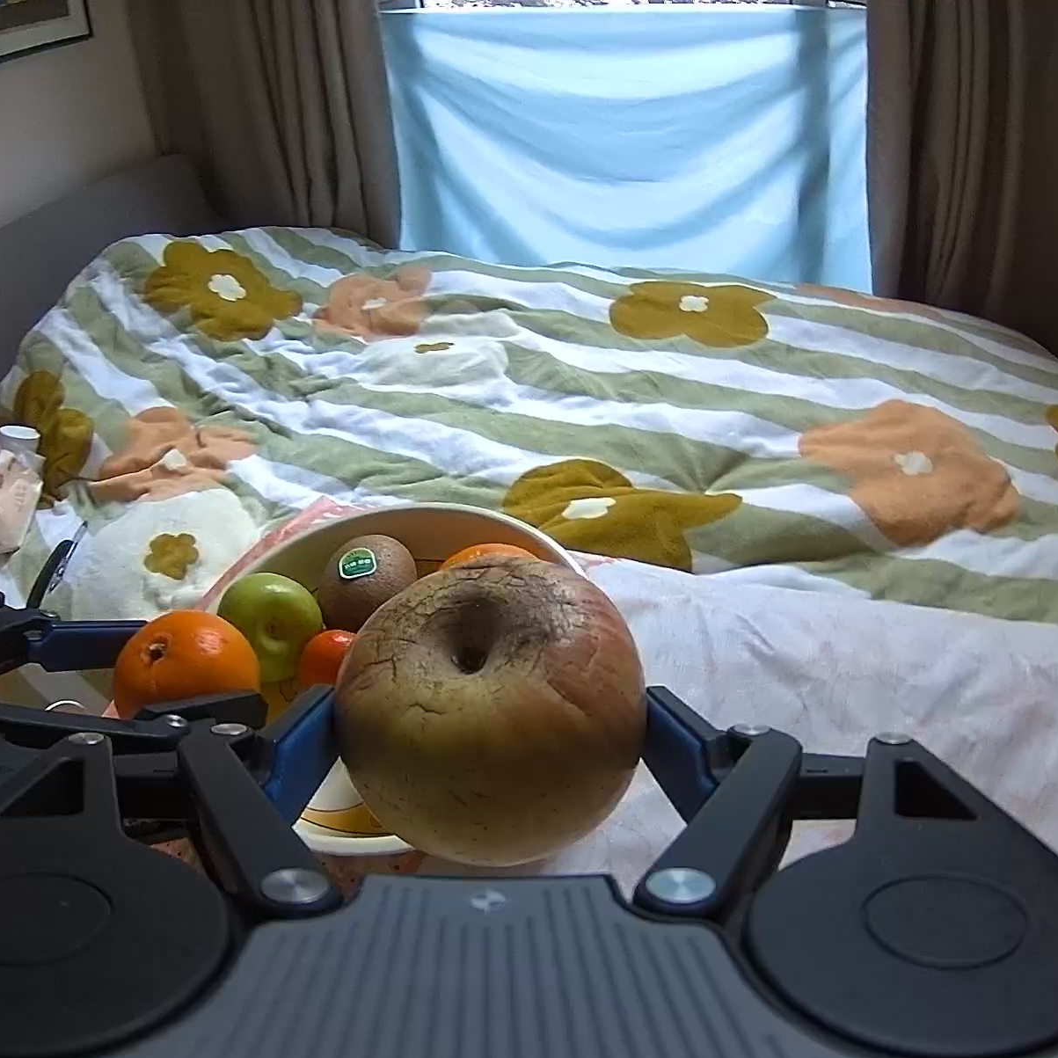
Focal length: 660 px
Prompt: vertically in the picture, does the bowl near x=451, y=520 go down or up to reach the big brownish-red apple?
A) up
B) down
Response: B

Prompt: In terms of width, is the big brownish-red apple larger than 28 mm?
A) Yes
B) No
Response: A

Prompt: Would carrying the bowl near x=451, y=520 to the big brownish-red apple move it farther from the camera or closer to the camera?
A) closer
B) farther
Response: A

